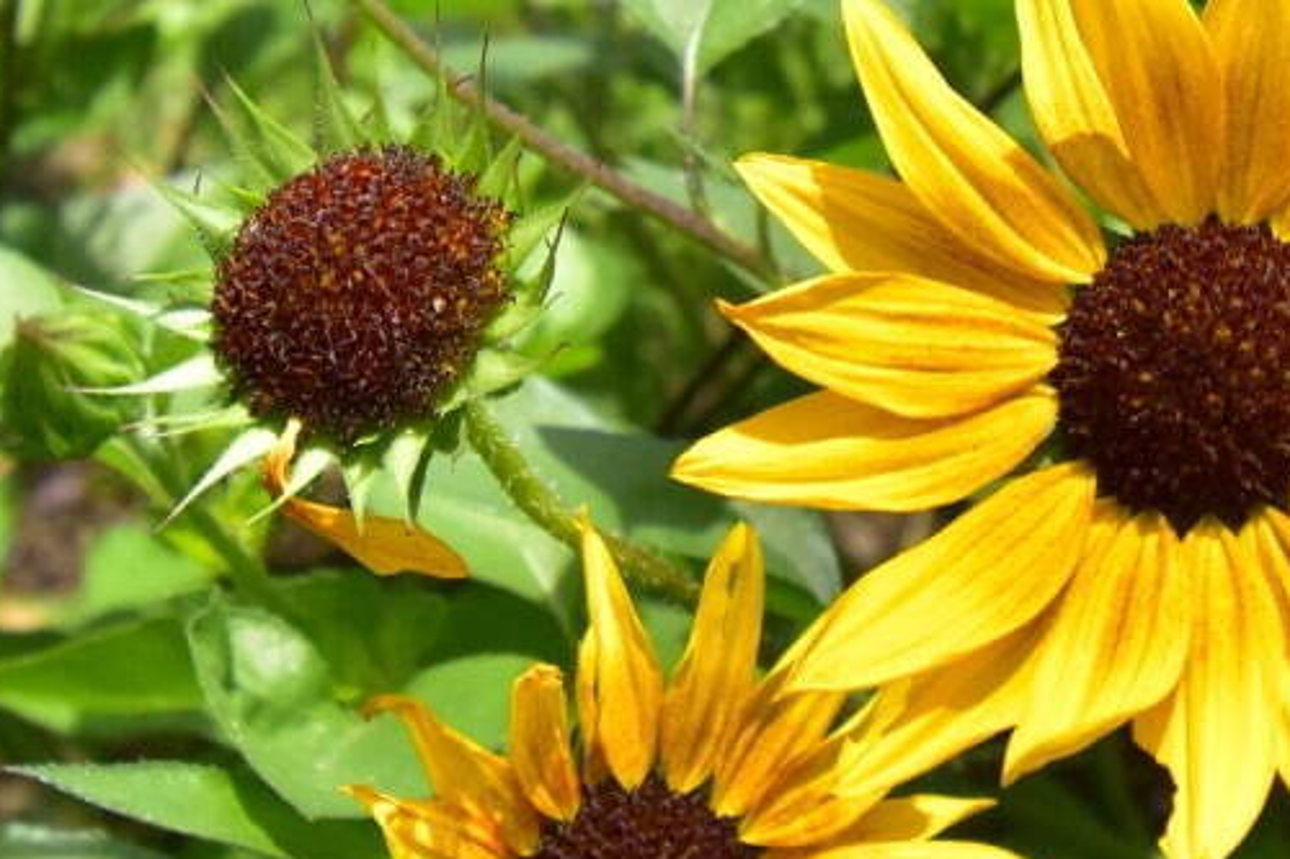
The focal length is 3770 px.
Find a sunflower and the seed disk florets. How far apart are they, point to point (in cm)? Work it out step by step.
Sunflower: pixel (1200, 375), depth ≈ 33.3 cm
Seed disk florets: pixel (359, 295), depth ≈ 33.0 cm
Difference in the image plane ≈ 7.4 cm
Depth difference = 33.3 - 33.0 = 0.3 cm
Distance = sqrt(difference in the image plane^2 + depth difference^2) = sqrt(7.4^2 + 0.3^2) = 7.4 cm
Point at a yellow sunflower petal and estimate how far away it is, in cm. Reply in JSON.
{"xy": [863, 452], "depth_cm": 32.9}
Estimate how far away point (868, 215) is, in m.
0.333
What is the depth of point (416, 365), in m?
0.332
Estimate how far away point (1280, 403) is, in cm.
33.3
